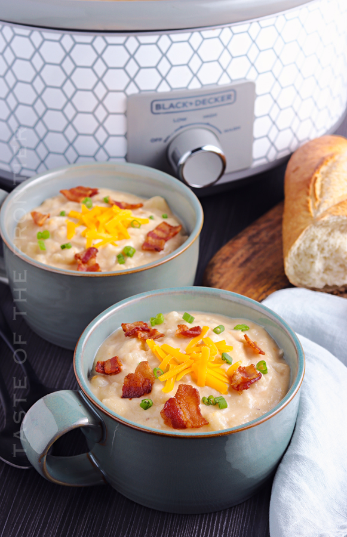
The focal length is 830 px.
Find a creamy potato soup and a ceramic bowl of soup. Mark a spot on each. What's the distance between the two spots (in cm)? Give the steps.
Creamy potato soup: at (190, 372), depth ≈ 46.2 cm
Ceramic bowl of soup: at (176, 425), depth ≈ 43.1 cm
Offset in the image plane ≈ 2.5 cm
Depth offset = 46.2 − 43.1 = 3.1 cm
Total distance = √(offset in the image plane² + depth offset²) = √(2.5² + 3.1²) = 4.0 cm
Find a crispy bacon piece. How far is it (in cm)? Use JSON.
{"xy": [184, 409], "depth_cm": 43.8}
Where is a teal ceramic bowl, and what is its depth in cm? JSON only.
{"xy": [165, 451], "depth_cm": 41.6}
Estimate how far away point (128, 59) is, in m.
0.569
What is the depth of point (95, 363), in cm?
49.2
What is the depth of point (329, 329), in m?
0.557
